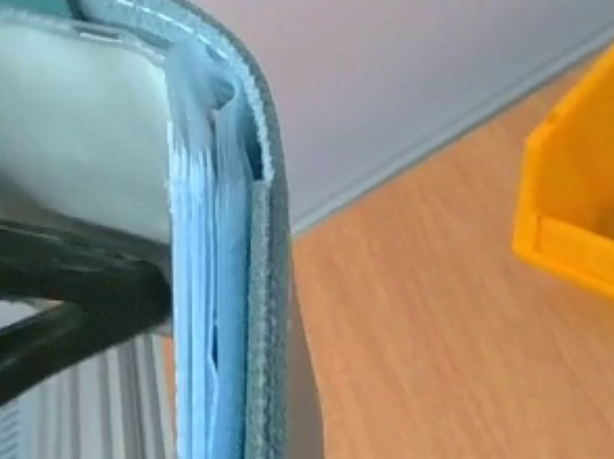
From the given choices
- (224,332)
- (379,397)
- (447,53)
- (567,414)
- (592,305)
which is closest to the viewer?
(224,332)

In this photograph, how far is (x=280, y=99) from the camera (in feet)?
2.009

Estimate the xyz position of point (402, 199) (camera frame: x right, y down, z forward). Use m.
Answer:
(0.063, -0.020, 0.573)

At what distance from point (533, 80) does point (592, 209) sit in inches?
7.34

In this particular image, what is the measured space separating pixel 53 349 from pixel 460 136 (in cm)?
50.1

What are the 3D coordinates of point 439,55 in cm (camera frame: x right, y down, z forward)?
(9.4, -12.5, 61.8)

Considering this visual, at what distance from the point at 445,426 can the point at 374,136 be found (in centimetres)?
27.1

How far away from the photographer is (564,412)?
0.418 meters

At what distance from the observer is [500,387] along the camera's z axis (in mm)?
445

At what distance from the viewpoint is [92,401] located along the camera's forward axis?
0.607m

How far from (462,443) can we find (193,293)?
38.8 centimetres

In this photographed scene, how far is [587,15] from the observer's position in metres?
0.623

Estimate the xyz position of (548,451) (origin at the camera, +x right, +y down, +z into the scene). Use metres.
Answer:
(0.118, 0.109, 0.409)

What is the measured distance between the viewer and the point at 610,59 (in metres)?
0.443

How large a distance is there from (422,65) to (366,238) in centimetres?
14.3

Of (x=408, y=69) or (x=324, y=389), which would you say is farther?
(x=408, y=69)

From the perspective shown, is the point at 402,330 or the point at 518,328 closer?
the point at 518,328

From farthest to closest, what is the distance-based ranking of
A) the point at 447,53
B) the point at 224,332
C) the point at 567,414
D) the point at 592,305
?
the point at 447,53 → the point at 592,305 → the point at 567,414 → the point at 224,332

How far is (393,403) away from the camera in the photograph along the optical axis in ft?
1.549

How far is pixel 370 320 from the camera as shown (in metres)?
0.520

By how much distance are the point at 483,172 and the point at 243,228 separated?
1.614ft

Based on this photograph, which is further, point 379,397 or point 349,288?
point 349,288

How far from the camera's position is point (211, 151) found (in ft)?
0.252
